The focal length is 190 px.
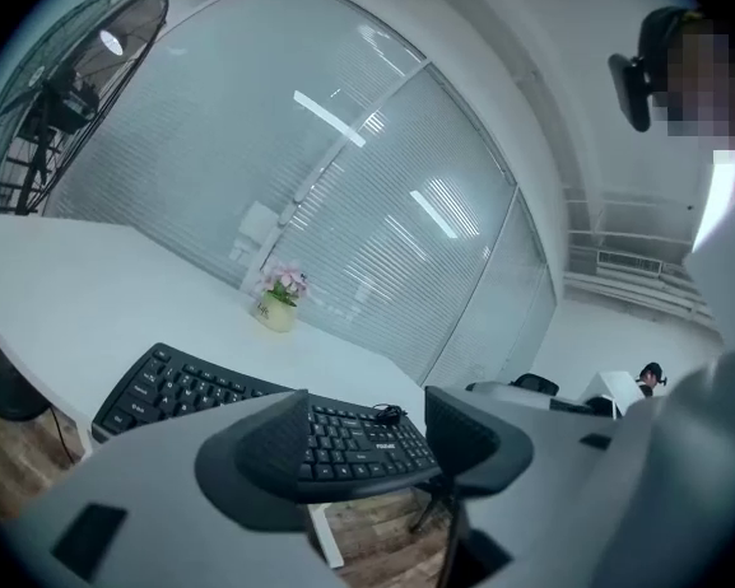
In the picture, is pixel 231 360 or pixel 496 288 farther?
pixel 496 288

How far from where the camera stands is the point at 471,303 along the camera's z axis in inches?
44.11

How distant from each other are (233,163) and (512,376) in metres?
2.655

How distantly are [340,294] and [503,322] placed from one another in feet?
4.452

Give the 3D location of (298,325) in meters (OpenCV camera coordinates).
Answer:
(-0.241, 0.109, 0.644)

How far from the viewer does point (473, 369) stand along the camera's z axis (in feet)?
4.249

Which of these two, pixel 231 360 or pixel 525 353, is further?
pixel 525 353

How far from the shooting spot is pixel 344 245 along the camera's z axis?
72.5cm

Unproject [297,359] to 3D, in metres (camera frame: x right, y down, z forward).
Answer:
(-0.155, 0.145, 0.397)

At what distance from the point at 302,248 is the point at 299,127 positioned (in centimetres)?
44.8

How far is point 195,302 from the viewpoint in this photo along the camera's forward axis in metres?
0.327

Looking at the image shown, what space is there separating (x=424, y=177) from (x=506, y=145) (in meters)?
0.888

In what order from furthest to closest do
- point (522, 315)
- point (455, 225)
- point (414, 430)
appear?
point (522, 315) → point (455, 225) → point (414, 430)

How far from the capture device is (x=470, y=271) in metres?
1.061

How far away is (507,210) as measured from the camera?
44.29 inches

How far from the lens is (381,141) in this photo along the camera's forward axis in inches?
26.65

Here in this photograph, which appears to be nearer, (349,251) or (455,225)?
(349,251)

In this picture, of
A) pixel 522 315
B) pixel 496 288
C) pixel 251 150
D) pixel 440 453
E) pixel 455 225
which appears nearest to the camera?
pixel 440 453

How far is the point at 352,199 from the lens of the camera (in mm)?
694

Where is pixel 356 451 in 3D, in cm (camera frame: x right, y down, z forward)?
(-1.5, 20.4, 20.6)

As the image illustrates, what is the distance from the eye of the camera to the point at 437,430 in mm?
74

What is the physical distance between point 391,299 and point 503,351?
1.335 metres

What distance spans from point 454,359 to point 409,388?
0.725m
